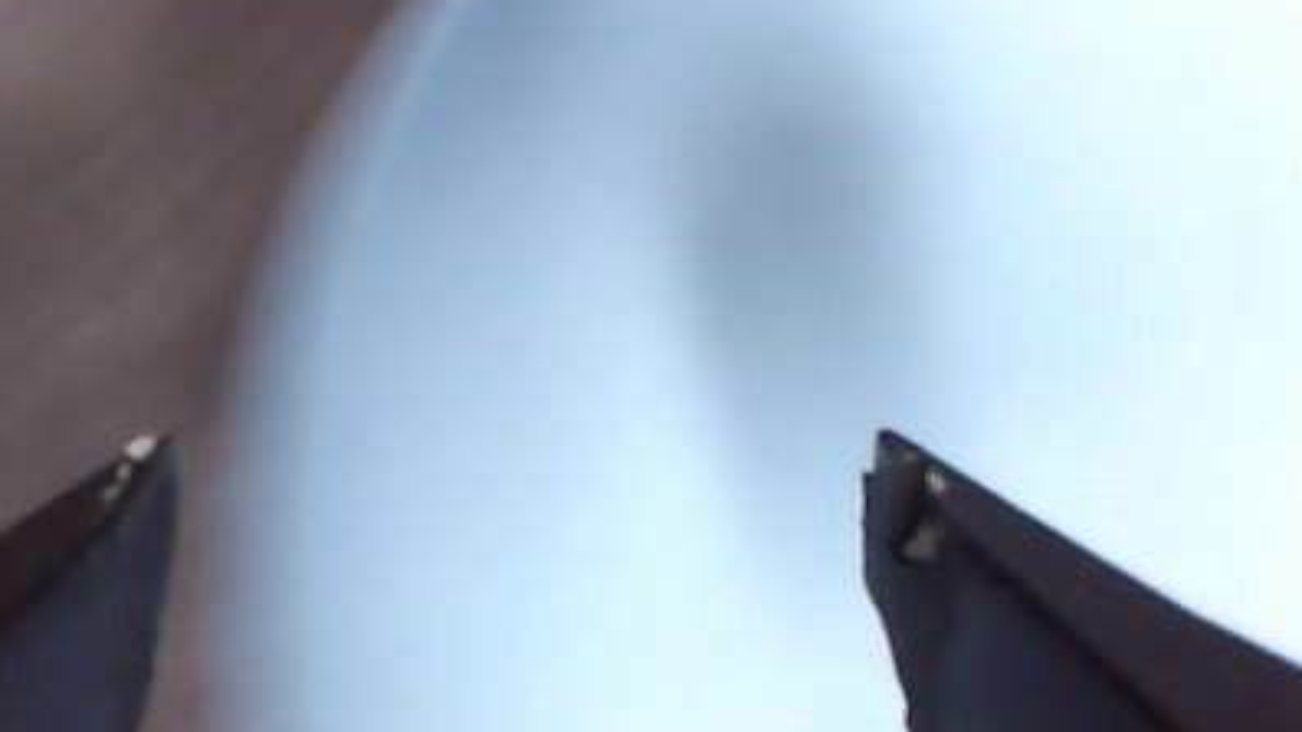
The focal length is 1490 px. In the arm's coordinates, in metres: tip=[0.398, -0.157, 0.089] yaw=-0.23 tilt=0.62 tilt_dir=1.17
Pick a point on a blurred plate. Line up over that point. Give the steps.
Blurred plate: at (923, 320)
Going straight down, the gripper lands at: (461, 512)
Error right in the picture: about 0.064 m
Error up in the picture: about 0.026 m
Picture right, in the arm's axes = (cos(yaw), sin(yaw)) = (cos(-0.23), sin(-0.23)) = (0.974, -0.228)
Picture up, in the arm's axes = (-sin(yaw), cos(yaw)) = (0.228, 0.974)
Move = error right * picture right + error up * picture up = 0.064 * (0.974, -0.228) + 0.026 * (0.228, 0.974) = (0.068, 0.011) m
New position = tip + move = (0.398, -0.157) + (0.068, 0.011) = (0.466, -0.146) m
Length of the move = sqrt(0.068^2 + 0.011^2) = 0.069 m
Already lined up (within 0.02 m)? 0.069 >= 0.02, so no
